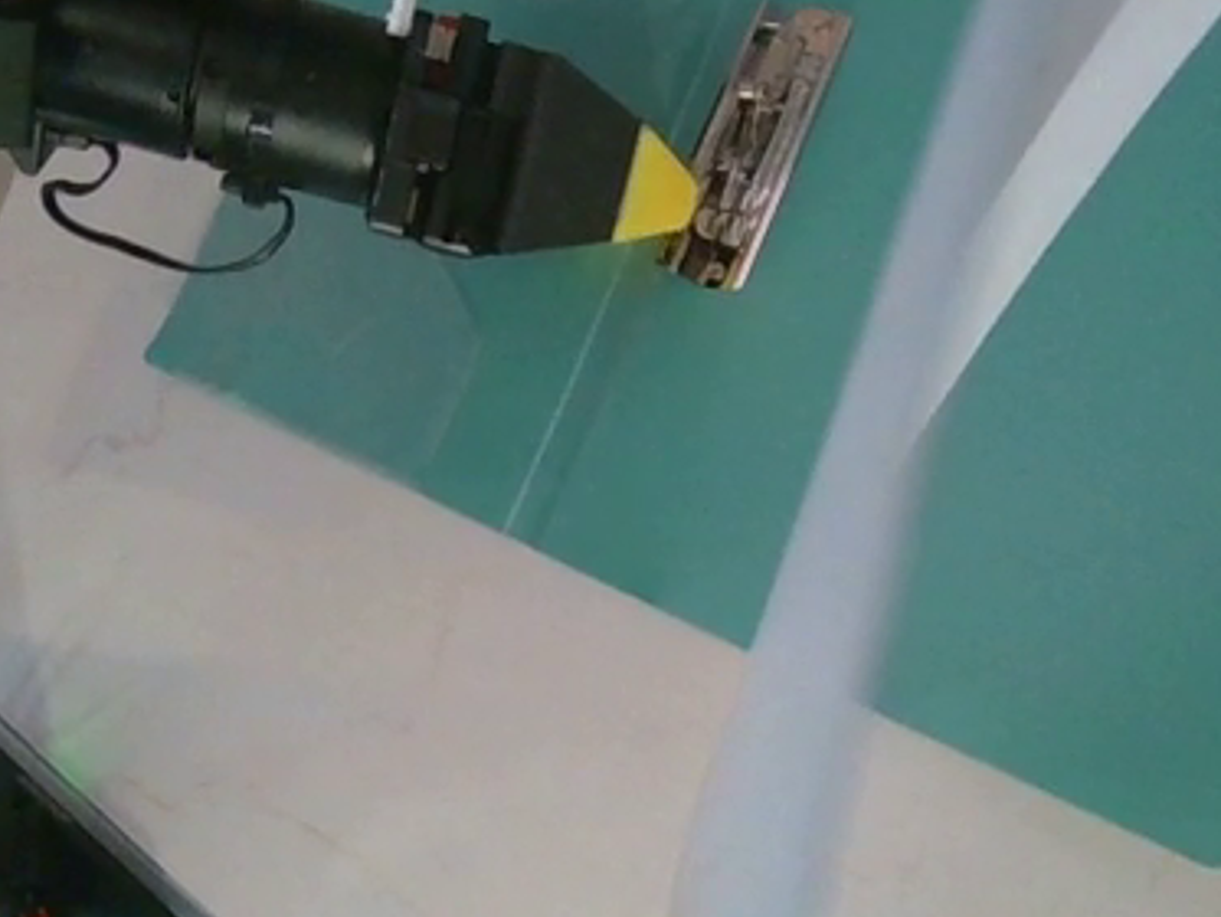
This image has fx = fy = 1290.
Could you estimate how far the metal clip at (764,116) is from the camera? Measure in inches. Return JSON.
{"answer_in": 16.8}
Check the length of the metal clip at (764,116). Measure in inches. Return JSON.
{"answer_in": 3.8}
